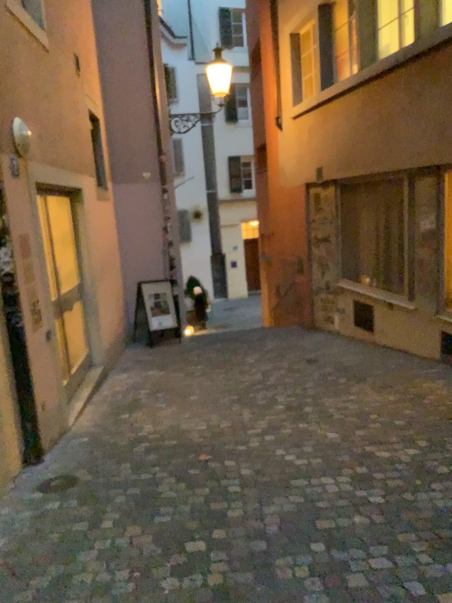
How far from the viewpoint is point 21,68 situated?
13.0 feet

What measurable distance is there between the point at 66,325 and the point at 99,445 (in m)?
1.40

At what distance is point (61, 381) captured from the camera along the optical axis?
14.8 feet

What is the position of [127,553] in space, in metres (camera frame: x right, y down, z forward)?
(-0.46, 1.22, 2.38)

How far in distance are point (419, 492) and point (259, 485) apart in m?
0.91

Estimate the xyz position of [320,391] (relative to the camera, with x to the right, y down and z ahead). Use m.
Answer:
(0.94, 0.95, 4.99)

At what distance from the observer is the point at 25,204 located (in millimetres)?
3879

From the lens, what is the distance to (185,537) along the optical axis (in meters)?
2.49

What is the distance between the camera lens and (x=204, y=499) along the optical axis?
2.89 m

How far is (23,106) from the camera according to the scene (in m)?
4.08

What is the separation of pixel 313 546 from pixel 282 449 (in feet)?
4.04

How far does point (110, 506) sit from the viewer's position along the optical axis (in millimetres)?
2875

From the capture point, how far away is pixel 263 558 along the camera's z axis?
89.7 inches

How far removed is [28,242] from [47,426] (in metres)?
1.45

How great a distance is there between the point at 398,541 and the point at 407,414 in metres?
1.83

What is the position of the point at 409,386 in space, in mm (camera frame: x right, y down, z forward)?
(1749, 865, 4770)

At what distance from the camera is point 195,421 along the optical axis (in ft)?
14.3

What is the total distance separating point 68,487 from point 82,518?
465 mm
